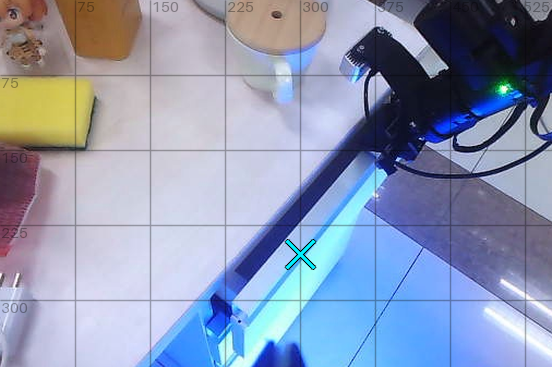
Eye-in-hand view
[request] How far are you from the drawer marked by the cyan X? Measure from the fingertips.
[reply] 0.371 meters
